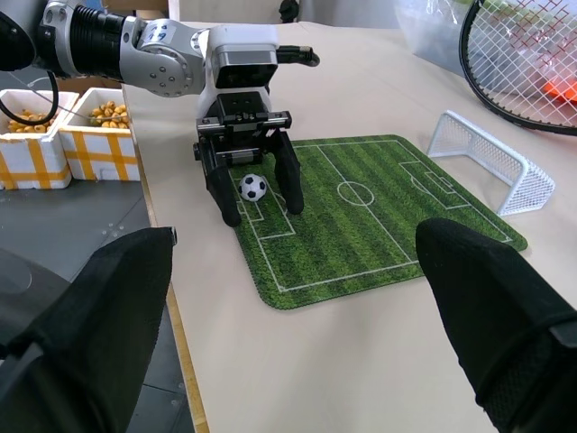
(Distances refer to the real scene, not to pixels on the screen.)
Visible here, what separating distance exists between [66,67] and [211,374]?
0.297 metres

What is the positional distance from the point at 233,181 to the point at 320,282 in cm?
12.5

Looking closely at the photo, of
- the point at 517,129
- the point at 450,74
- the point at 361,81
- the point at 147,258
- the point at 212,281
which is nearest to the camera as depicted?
the point at 147,258

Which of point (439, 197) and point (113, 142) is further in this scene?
point (113, 142)

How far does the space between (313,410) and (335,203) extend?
172 millimetres

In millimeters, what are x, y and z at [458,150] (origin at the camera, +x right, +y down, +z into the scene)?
(204, -76, 413)

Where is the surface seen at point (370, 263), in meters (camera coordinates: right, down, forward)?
(0.061, 0.034, 0.254)

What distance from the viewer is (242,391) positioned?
177 mm

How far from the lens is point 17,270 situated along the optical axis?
1.265 feet

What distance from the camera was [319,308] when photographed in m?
0.221

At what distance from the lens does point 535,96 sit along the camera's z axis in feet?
1.881

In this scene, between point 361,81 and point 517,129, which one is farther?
point 361,81

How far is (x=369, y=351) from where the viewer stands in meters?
0.202

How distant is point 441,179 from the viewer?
0.358 m

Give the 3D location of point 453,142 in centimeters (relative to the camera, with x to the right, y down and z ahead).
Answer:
(20.6, -8.9, 42.8)

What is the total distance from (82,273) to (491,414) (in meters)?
0.088

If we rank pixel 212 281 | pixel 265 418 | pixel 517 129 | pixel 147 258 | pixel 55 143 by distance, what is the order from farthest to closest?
pixel 55 143, pixel 517 129, pixel 212 281, pixel 265 418, pixel 147 258

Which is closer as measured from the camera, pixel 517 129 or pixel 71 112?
pixel 517 129

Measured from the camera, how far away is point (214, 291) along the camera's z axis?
221 millimetres

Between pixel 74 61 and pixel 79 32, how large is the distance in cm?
2.5

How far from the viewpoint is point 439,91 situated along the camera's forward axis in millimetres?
574

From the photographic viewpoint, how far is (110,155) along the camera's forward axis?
132.7 cm

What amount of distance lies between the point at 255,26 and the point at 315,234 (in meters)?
0.153
